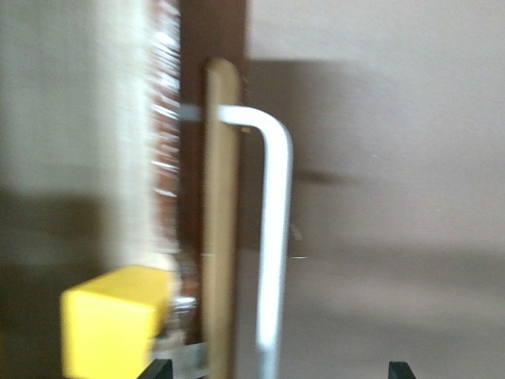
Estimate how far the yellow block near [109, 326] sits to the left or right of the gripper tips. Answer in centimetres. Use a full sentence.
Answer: Measured sideways from the fingers, the position of the yellow block near [109, 326] is 8.4 cm to the left.
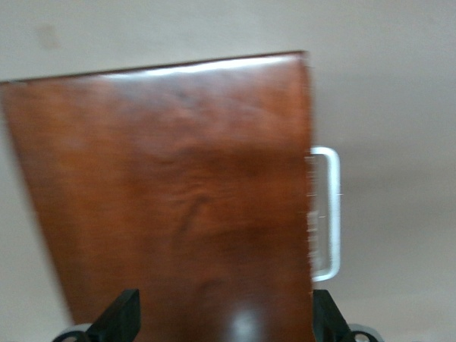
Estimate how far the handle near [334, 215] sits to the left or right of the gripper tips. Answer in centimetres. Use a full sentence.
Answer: Measured sideways from the fingers, the position of the handle near [334, 215] is 16.4 cm to the right.
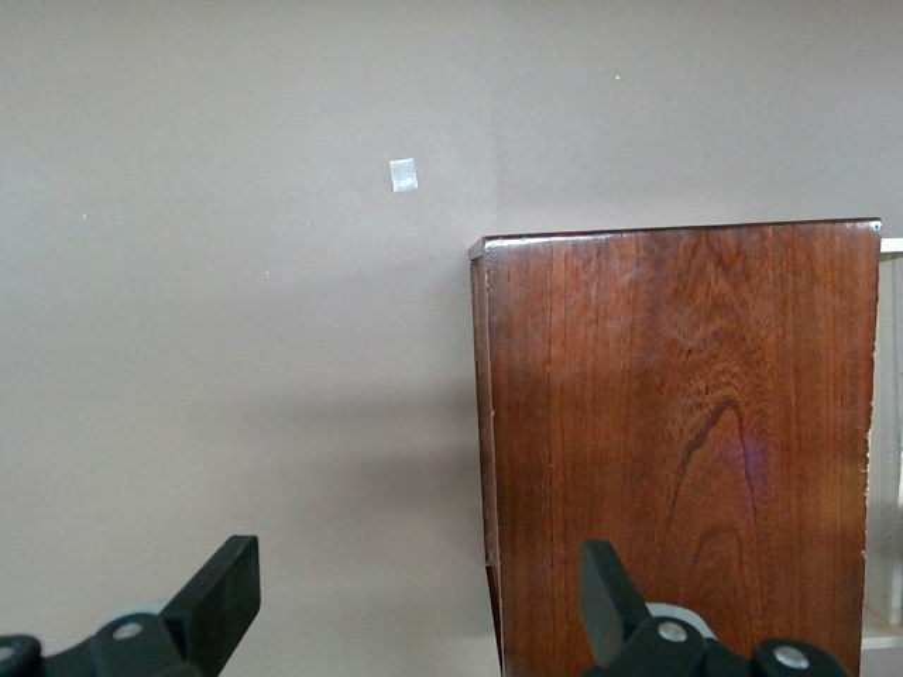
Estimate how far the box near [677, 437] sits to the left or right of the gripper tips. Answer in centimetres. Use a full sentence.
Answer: Measured sideways from the fingers, the position of the box near [677, 437] is 15.7 cm to the right.
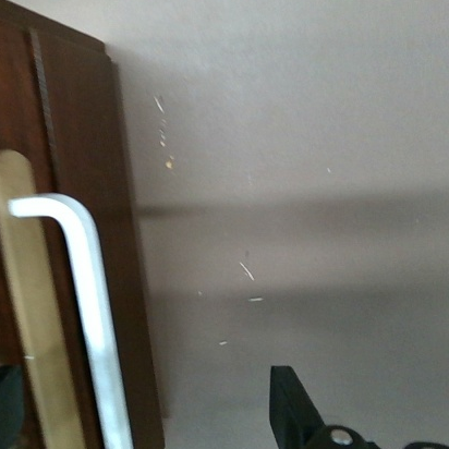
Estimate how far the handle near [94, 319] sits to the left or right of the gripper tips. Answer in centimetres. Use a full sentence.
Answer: Measured sideways from the fingers, the position of the handle near [94, 319] is 2.3 cm to the left.
